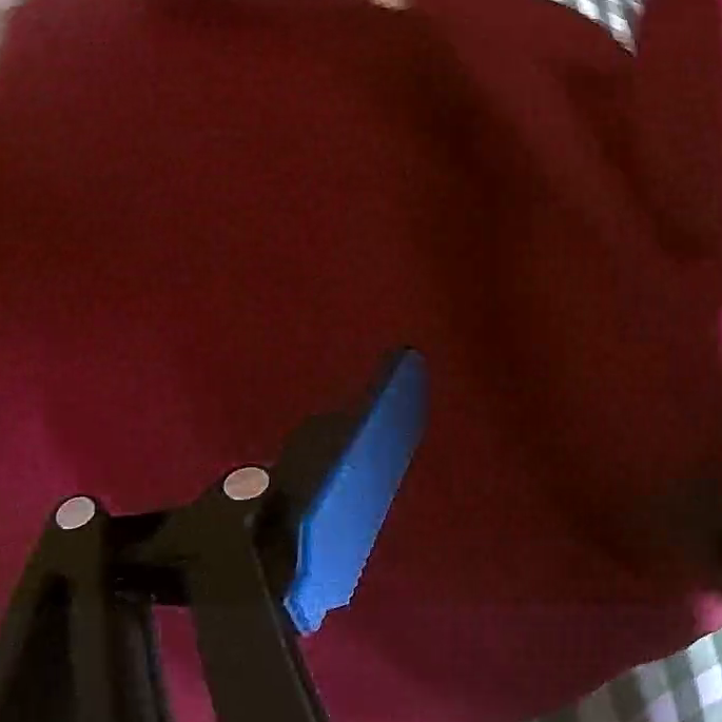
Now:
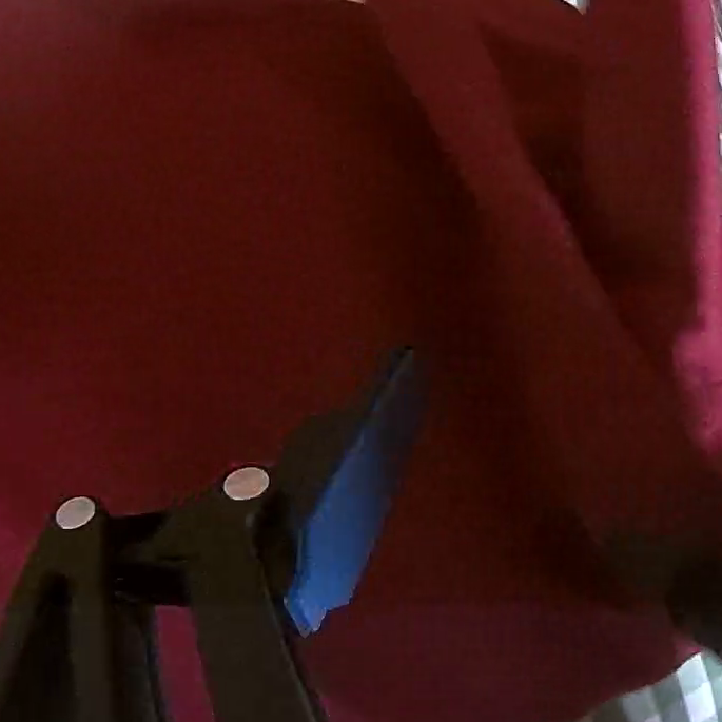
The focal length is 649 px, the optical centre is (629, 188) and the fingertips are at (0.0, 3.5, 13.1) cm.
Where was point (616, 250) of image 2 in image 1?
[654, 256]
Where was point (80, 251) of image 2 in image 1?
[140, 225]
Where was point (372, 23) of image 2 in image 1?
[420, 31]
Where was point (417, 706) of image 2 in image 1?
[448, 670]
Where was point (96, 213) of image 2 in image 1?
[156, 190]
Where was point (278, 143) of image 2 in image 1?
[330, 136]
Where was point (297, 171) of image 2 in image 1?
[348, 161]
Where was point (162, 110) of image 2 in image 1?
[220, 99]
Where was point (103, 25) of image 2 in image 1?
[165, 18]
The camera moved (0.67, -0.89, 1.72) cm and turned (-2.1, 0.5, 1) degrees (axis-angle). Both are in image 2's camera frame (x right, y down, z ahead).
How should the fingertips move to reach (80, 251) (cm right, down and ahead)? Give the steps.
In image 1: (140, 225)
Lens distortion: too large to triangulate
Estimated depth ≈ 12.7 cm
Right of the camera ≈ -14.7 cm
Down from the camera ≈ 1.7 cm
From the fingertips = (right, down, depth) - fingertips = (-14.7, 1.7, 12.7) - (0.0, 3.5, 13.1) = (-14.7, -1.8, -0.4) cm
If I closed now, would that point be between the fingertips? no
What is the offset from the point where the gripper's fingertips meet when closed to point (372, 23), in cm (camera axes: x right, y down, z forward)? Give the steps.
In image 1: (420, 31)
Lens distortion: too large to triangulate
Estimated depth ≈ 22.0 cm
Right of the camera ≈ -9.4 cm
Down from the camera ≈ -6.1 cm
From the fingertips = (right, down, depth) - fingertips = (-9.4, -6.1, 22.0) - (0.0, 3.5, 13.1) = (-9.4, -9.6, 8.9) cm
If I closed now, would that point be between the fingertips? no
